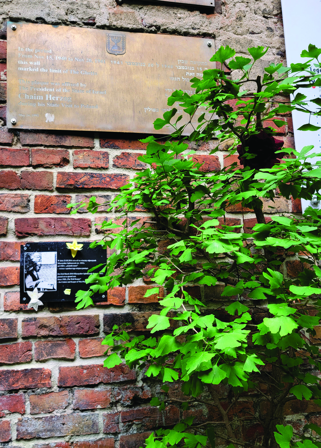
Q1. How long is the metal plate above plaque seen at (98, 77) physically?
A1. 2.5 ft

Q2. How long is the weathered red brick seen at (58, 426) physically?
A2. 0.9 ft

